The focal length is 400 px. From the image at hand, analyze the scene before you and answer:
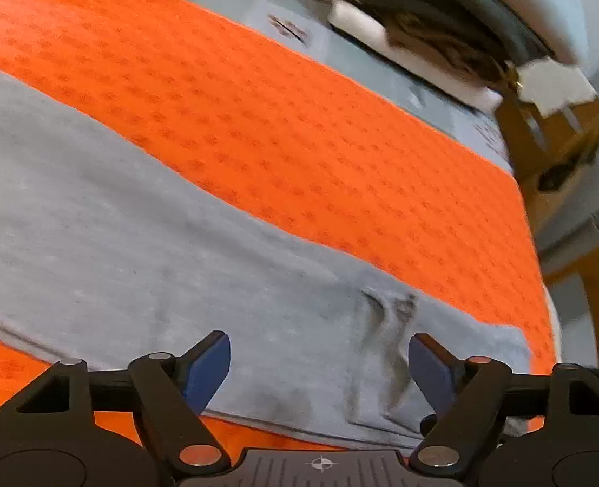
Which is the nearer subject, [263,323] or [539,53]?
[263,323]

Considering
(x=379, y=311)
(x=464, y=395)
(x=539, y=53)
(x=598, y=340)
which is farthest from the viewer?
(x=598, y=340)

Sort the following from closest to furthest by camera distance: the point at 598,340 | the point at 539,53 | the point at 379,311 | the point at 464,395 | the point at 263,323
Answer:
the point at 464,395, the point at 263,323, the point at 379,311, the point at 539,53, the point at 598,340

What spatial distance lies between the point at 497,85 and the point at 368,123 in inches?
9.03

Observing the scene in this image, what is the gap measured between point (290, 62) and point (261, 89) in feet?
0.225

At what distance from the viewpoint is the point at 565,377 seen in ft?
0.263

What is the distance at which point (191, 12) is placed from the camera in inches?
14.47

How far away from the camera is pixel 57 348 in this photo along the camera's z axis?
17.2 centimetres

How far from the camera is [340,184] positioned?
0.331 meters

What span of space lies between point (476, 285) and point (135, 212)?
28.8 centimetres

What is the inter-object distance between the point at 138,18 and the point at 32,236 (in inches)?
10.11

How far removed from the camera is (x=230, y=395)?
0.203 m

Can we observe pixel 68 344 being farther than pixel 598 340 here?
No

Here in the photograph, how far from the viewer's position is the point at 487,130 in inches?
21.02

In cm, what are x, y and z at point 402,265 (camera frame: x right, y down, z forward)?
(8.1, 1.7, 31.4)

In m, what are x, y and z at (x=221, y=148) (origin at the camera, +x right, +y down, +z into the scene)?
(-0.059, -0.070, 0.293)

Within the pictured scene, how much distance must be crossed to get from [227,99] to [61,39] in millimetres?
165

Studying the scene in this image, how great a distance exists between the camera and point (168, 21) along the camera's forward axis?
13.59 inches

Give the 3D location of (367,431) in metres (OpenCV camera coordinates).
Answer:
(0.039, 0.113, 0.224)

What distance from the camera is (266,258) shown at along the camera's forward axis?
249 millimetres

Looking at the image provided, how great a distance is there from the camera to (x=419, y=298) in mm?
276

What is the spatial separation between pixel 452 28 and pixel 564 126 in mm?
692

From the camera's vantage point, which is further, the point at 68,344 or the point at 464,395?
the point at 68,344
